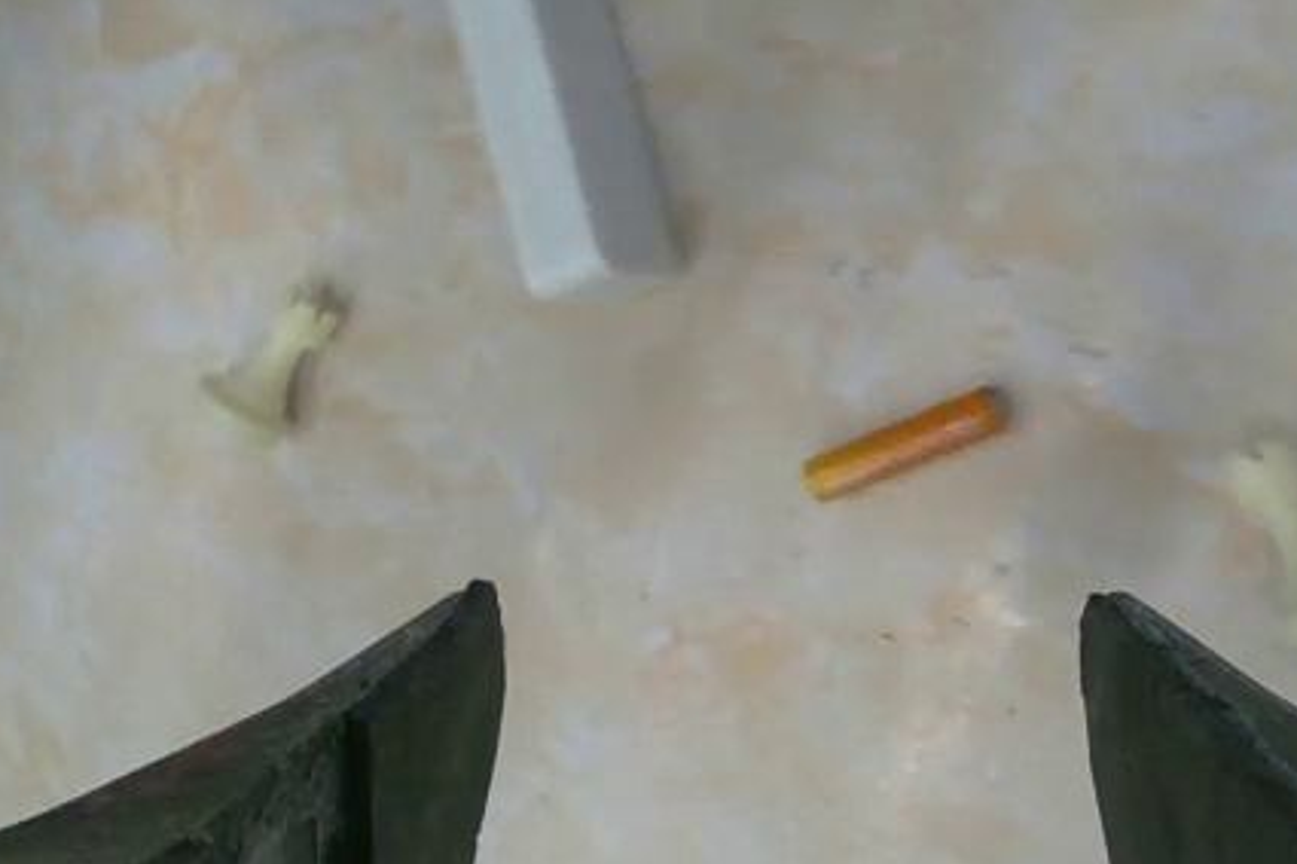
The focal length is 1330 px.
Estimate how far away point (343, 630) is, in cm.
33.3
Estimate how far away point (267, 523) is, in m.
0.338
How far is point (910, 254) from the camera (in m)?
0.278
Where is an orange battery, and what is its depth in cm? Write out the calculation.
Location: (904, 441)
Edge pixels: (808, 483), (1009, 402)
Span in the image = √((1009 - 808)² + (483 - 402)²) = 217 px
Real span ≈ 4.6 cm
Depth = focal length · real span / span in the image = 1330 · 4.6 / 217 = 28.2 cm
